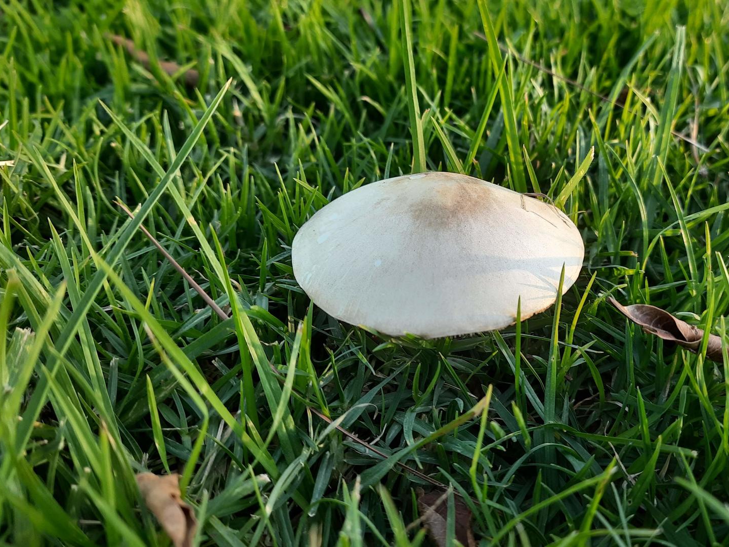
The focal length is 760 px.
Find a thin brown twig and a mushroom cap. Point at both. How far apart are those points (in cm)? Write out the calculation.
Thin brown twig: pixel (380, 452), depth ≈ 19.4 cm
Mushroom cap: pixel (434, 256), depth ≈ 19.3 cm
Difference across the image ≈ 5.2 cm
Depth difference = 19.4 − 19.3 = 0.1 cm
Straight-line distance = √(difference across the image² + depth difference²) = √(5.2² + 0.1²) = 5.2 cm
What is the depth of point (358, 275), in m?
0.195
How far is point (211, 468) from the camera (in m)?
0.189
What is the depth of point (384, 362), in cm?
21.9
